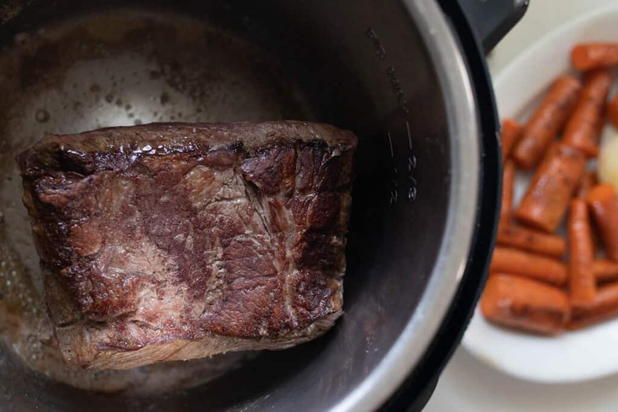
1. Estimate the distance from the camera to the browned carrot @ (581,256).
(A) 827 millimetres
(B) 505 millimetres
(B)
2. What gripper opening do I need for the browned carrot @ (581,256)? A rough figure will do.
15 millimetres
